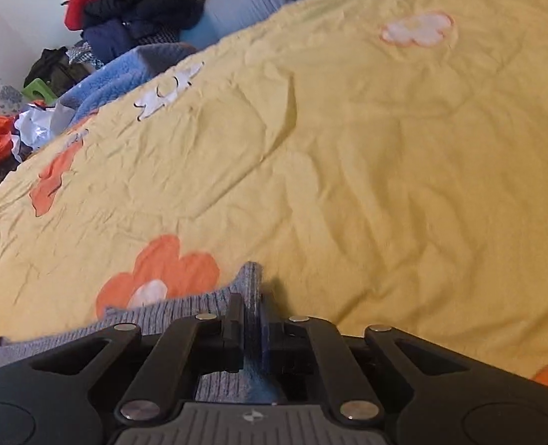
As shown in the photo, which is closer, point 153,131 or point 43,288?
point 43,288

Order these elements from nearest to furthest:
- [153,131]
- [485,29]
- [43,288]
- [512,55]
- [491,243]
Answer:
[491,243] < [512,55] < [485,29] < [43,288] < [153,131]

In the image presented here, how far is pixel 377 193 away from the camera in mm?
176

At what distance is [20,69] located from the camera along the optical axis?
7.007ft

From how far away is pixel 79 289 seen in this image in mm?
253

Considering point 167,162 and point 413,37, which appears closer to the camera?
point 413,37

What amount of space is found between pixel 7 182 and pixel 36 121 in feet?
0.58

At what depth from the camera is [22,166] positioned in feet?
1.97

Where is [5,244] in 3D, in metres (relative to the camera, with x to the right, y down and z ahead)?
(-0.337, 0.030, 0.382)

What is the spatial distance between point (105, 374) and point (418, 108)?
0.20 meters

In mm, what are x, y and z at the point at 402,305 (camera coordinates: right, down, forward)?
(50, 32, 136)

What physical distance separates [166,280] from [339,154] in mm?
124

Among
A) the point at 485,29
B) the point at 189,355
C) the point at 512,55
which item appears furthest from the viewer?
the point at 485,29

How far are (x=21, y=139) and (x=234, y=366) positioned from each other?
0.85 metres

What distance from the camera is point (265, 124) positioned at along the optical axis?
26.3cm

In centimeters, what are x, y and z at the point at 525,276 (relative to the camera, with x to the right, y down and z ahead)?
(9.5, 2.1, 11.6)

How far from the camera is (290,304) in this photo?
0.533ft

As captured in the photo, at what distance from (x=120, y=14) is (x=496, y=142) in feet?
5.07

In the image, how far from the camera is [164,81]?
17.49 inches

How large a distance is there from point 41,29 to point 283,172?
286.9cm

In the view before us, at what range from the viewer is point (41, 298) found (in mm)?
272

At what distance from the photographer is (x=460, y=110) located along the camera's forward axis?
184mm

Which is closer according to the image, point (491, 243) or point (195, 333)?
point (195, 333)
